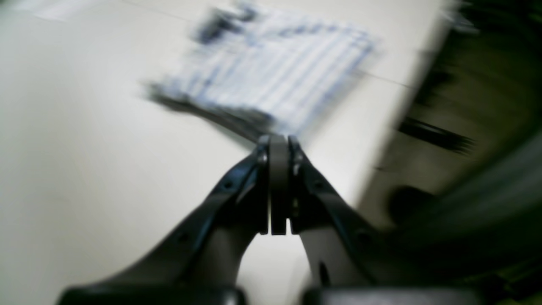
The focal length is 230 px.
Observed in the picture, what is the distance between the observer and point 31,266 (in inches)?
7.16

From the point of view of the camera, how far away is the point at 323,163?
0.221m

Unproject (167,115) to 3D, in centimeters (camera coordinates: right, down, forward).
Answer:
(-12.0, -4.3, 25.3)

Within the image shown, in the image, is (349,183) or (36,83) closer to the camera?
(349,183)

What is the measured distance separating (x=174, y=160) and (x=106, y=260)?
9.6 cm

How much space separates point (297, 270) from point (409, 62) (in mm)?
276

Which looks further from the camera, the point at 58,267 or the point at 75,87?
the point at 75,87

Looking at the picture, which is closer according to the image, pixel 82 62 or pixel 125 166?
pixel 125 166

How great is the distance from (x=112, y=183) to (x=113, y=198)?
1.6cm

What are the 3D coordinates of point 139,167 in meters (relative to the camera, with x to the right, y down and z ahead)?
(-0.130, 0.012, 0.220)

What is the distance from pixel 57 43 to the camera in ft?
1.123

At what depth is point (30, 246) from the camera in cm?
19.0

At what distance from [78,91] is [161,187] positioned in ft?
0.623

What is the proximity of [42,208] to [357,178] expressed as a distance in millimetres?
289

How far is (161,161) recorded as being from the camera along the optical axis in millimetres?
222

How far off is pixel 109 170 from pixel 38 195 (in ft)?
0.220

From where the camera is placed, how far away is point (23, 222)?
0.201 meters

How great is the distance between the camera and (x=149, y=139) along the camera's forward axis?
0.237 m

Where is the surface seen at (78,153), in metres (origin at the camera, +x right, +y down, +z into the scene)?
(-0.200, -0.001, 0.232)

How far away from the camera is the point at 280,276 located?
175 millimetres

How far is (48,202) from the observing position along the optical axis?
0.208 m
